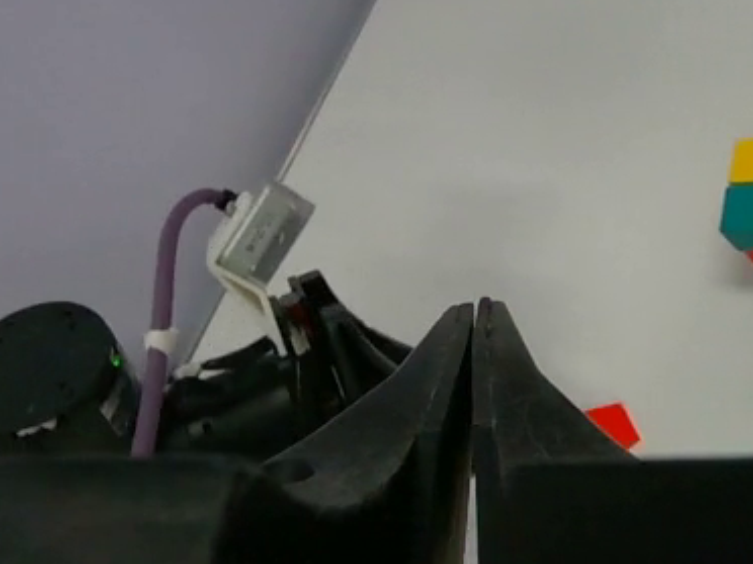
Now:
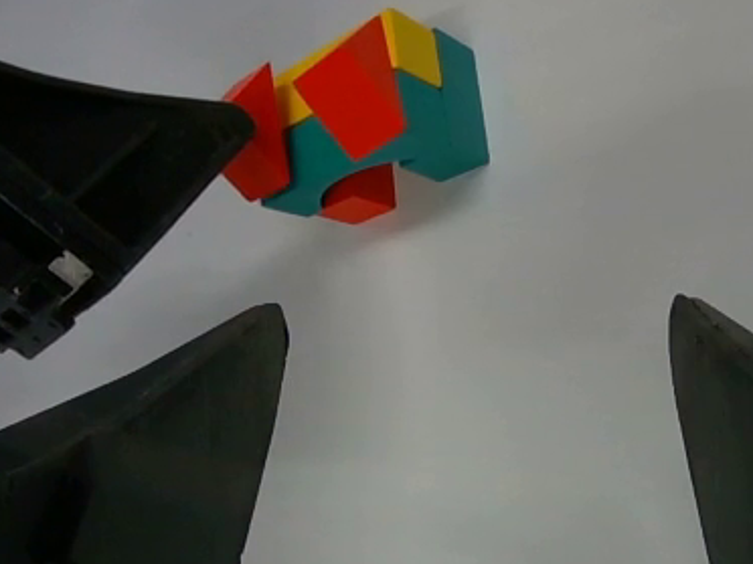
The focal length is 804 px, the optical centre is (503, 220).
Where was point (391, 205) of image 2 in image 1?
out of view
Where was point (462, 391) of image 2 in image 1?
out of view
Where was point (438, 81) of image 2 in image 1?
out of view
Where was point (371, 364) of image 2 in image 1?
[742, 383]
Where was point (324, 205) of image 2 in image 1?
out of view
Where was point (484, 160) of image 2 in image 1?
out of view
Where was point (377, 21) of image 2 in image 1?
out of view
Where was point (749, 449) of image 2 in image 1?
on the gripper
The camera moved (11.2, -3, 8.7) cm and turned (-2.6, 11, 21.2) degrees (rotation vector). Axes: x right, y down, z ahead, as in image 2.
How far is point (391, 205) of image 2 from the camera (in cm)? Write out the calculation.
Match in image 1: out of view, so can't triangulate
Estimated depth ≈ 32.9 cm
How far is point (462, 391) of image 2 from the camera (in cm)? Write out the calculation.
Match in image 1: out of view, so can't triangulate
Estimated depth ≈ 29.4 cm
